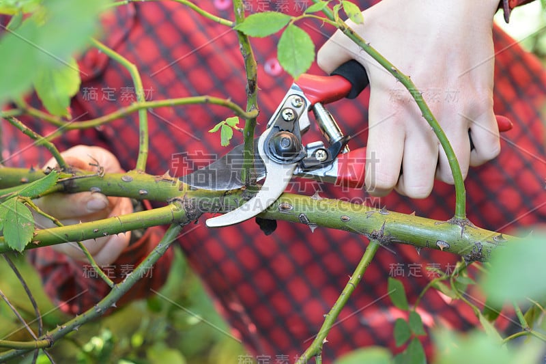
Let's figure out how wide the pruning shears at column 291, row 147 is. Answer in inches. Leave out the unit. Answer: 2.0
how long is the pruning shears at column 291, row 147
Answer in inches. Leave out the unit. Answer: 7.8
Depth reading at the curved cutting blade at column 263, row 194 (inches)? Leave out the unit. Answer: 16.8
